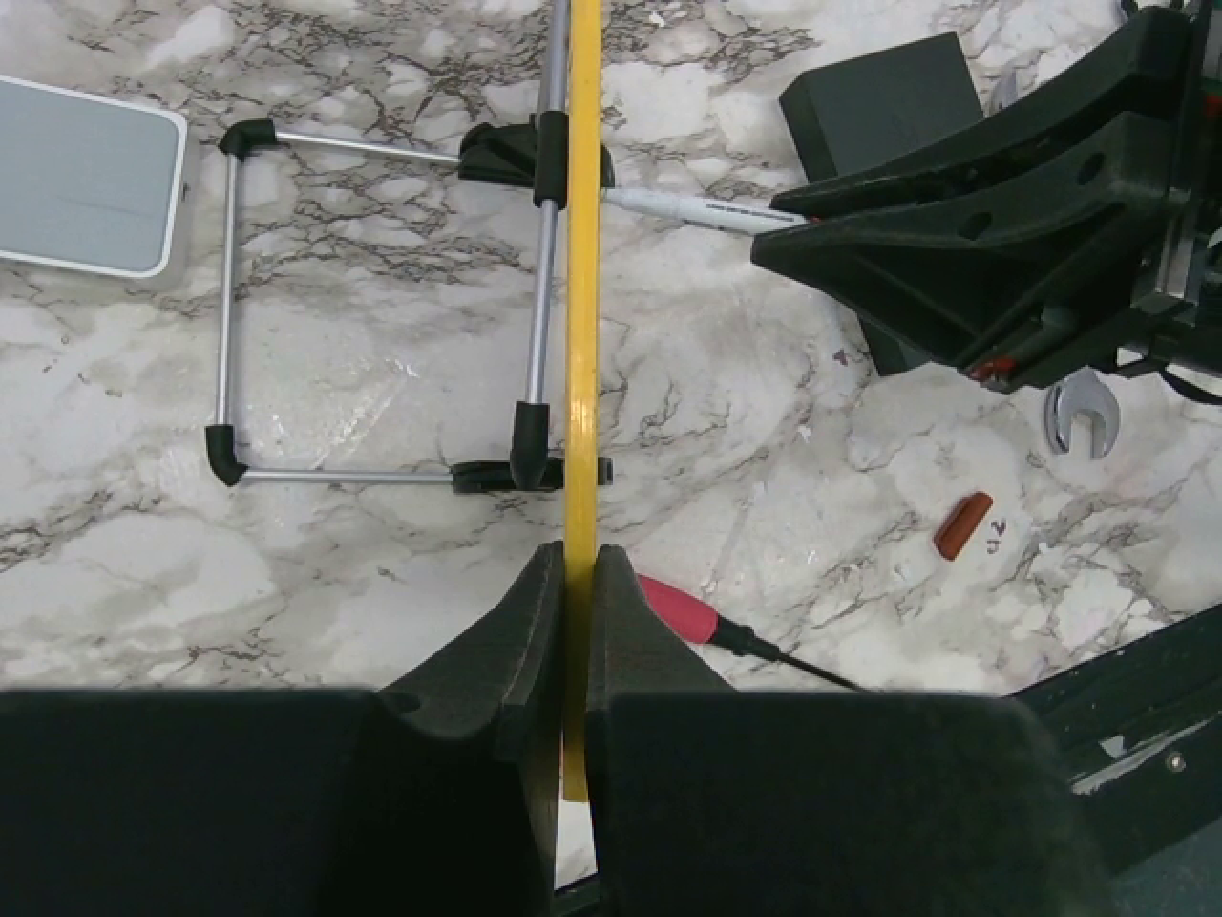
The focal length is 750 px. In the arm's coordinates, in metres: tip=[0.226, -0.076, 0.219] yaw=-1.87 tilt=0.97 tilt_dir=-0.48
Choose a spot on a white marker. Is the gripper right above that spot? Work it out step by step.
White marker: at (701, 211)
Where the gripper would land: (489, 540)
Offset right in the image ≈ 0.061 m
Offset up in the image ≈ 0.116 m
Image right, in the arm's axes = (cos(yaw), sin(yaw)) = (cos(-1.87), sin(-1.87)) = (-0.295, -0.956)
Image up, in the arm's axes = (-sin(yaw), cos(yaw)) = (0.956, -0.295)
Move = offset right * image right + offset up * image up = 0.061 * (-0.295, -0.956) + 0.116 * (0.956, -0.295) = (0.093, -0.093) m
Goal = tip + move = (0.226, -0.076) + (0.093, -0.093) = (0.319, -0.169) m
Distance to move = sqrt(0.093^2 + (-0.093)^2) = 0.132 m
Lined up (within 0.02 m)? 0.132 >= 0.02, so no
